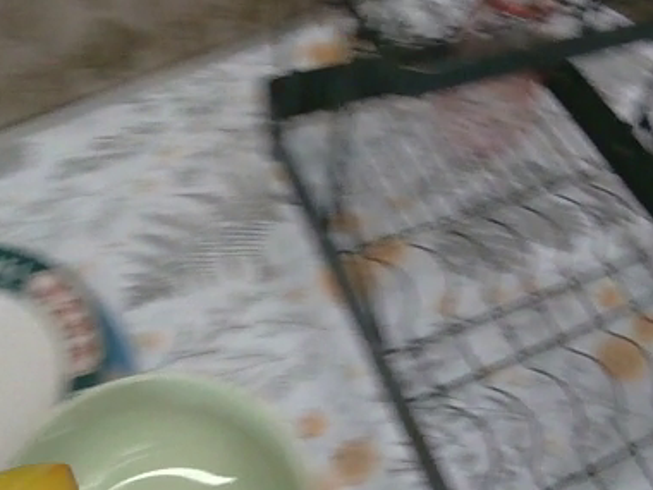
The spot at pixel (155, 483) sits 396 millimeters from the camera.
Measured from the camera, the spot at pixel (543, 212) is 577 millimeters away.
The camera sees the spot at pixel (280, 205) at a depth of 570 millimeters.
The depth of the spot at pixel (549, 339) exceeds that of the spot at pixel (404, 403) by 86 millimeters.
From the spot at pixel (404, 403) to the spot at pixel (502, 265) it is 177 millimeters.
